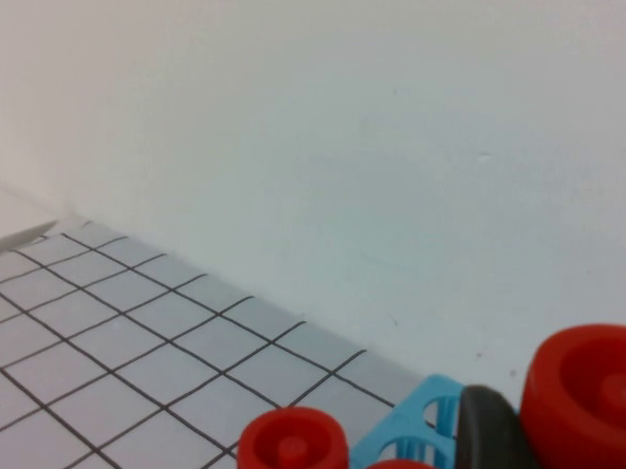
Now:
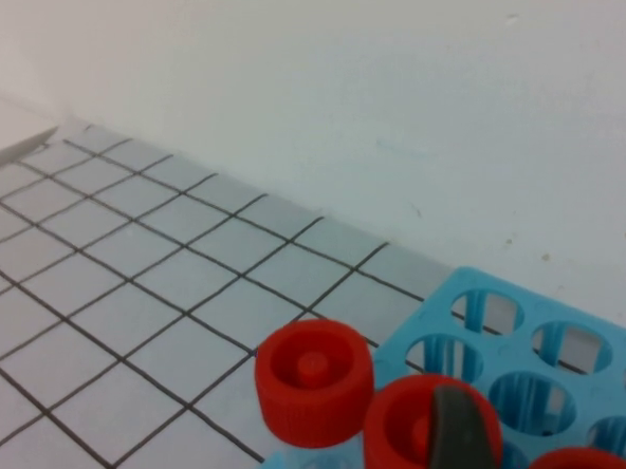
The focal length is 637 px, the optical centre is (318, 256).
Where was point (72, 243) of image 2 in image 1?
[59, 332]
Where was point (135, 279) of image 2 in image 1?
[117, 371]
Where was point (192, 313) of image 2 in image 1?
[170, 407]
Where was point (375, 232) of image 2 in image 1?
[354, 339]
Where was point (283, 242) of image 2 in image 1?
[265, 343]
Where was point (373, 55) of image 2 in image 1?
[361, 177]
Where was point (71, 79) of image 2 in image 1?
[76, 179]
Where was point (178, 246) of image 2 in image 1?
[162, 341]
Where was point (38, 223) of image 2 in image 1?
[28, 310]
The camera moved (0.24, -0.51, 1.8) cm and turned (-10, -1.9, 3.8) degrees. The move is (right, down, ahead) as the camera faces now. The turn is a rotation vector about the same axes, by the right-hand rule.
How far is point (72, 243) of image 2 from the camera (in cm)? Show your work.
Match in image 1: (59, 332)
Lens distortion: small
Corrected for the turn = (59, 332) rotated by (10, 1.9, -3.8) degrees = (87, 236)
Parallax in x = 87 - 72 = 15 px
Pixels from centre = 87 - 318 = -231 px
Depth = (focal length * move right - pixels from centre * move ahead) / parallax = (637 * 0.24 - (-231) * 1.8) / 15 = (152.88 - (-415.8)) / 15 = 568.68 / 15 = 37.9 cm
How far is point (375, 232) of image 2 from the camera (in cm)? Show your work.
Match in image 1: (354, 339)
Lens distortion: small
Corrected for the turn = (354, 339) rotated by (10, 1.9, -3.8) degrees = (377, 224)
Parallax in y = 224 - 232 = -8 px, too small to triangulate
Depth by eye: about 35.6 cm
